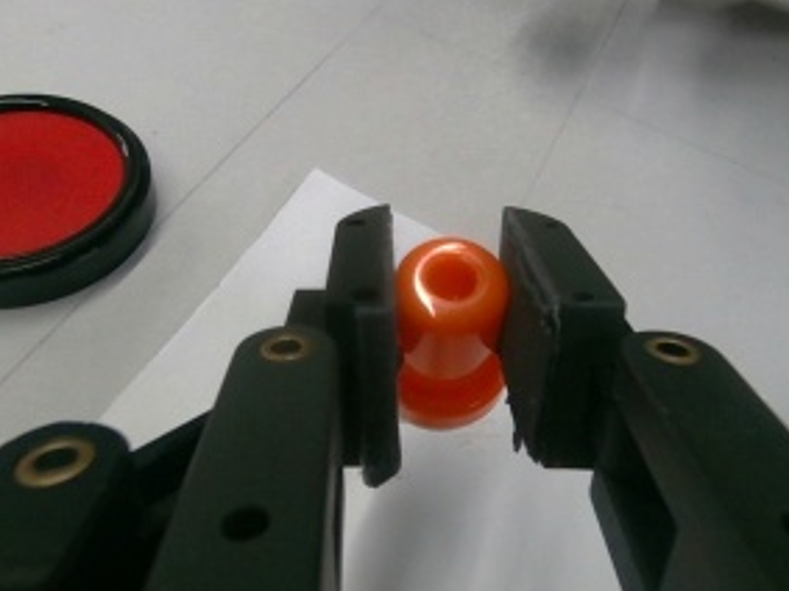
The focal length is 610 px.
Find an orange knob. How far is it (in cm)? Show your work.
Location: (450, 277)
Endpoints: (451, 238), (451, 427)
Span in the image = 427 - 238 = 189 px
Physical span ≈ 3.4 cm
Depth = focal length * physical span / span in the image = 610 * 3.4 / 189 = 11.0 cm
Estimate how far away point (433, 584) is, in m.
0.132
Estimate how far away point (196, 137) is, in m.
0.197
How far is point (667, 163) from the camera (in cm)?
22.6
